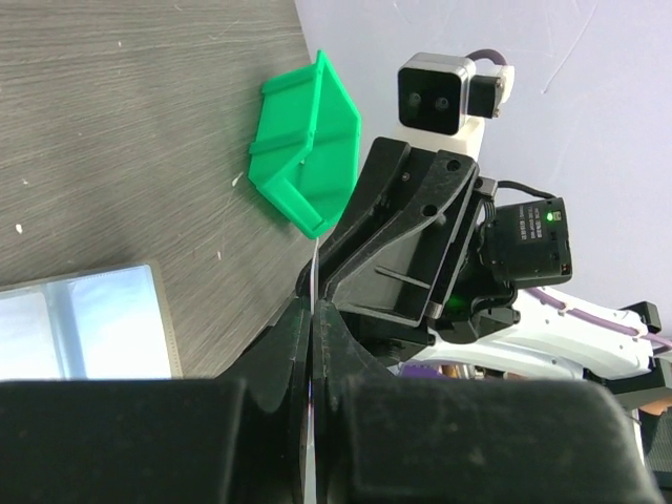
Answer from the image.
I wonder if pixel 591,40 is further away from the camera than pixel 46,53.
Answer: yes
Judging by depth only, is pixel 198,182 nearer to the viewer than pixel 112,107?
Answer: no
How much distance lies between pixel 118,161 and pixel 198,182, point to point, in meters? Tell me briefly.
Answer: Around 0.090 metres.
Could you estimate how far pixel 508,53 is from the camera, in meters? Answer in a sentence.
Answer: I'd estimate 0.628 metres.
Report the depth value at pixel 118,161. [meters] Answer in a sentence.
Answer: I'd say 0.334 metres.
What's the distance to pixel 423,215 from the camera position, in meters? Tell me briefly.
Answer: Around 0.239 metres.
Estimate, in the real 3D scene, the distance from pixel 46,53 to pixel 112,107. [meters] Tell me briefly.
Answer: roughly 0.055 metres
